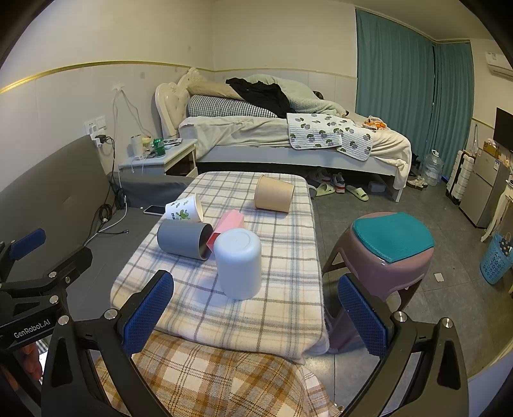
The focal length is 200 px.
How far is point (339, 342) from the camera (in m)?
0.578
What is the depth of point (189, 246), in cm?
34.2
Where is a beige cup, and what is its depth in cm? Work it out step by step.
Location: (273, 194)
Edges: (255, 190), (291, 198)
Apparent size = sqrt((291 - 255)^2 + (198 - 190)^2) = 37 px
Physical size: about 8.9 cm
Distance from the camera = focal length * physical size / apparent size = 200 * 8.9 / 37 = 48.1 cm
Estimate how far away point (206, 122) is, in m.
1.424
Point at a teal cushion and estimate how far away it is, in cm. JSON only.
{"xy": [396, 236], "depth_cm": 47.7}
